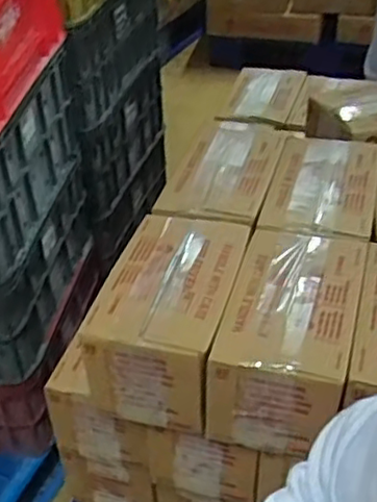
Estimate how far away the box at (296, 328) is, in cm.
100.9
